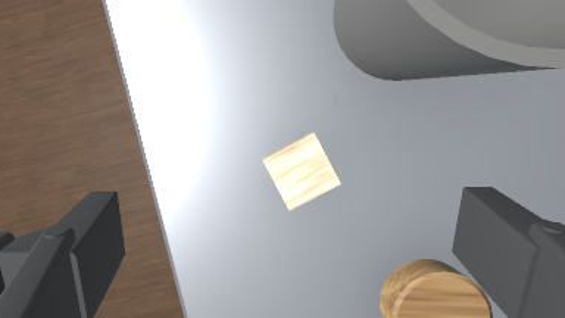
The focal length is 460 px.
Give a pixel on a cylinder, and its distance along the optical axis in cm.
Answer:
(436, 312), 16.0 cm

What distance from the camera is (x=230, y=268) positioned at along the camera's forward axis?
178 mm

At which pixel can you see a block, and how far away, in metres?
(300,171), 0.157 metres

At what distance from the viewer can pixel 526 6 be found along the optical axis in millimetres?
137

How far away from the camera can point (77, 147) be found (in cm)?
108.6

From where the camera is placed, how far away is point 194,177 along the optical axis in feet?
0.577

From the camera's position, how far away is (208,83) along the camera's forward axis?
0.573ft
